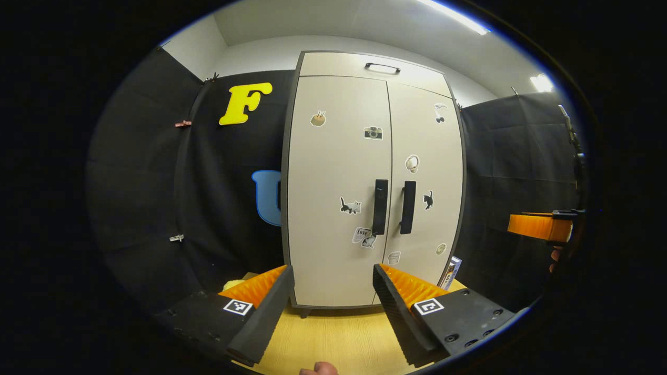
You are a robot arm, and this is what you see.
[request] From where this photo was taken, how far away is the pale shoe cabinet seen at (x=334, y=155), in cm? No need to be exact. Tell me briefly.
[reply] Roughly 39 cm.
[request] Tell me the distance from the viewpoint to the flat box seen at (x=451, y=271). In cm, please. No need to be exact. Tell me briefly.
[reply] 49 cm, roughly.
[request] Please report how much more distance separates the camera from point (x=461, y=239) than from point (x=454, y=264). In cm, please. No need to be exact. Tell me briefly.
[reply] 40 cm, approximately.
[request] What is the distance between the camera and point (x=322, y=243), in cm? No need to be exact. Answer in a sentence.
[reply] It's 40 cm away.
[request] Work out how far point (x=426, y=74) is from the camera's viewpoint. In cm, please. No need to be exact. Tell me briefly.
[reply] 39 cm or so.
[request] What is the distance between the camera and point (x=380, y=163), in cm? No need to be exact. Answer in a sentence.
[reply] That's 39 cm.
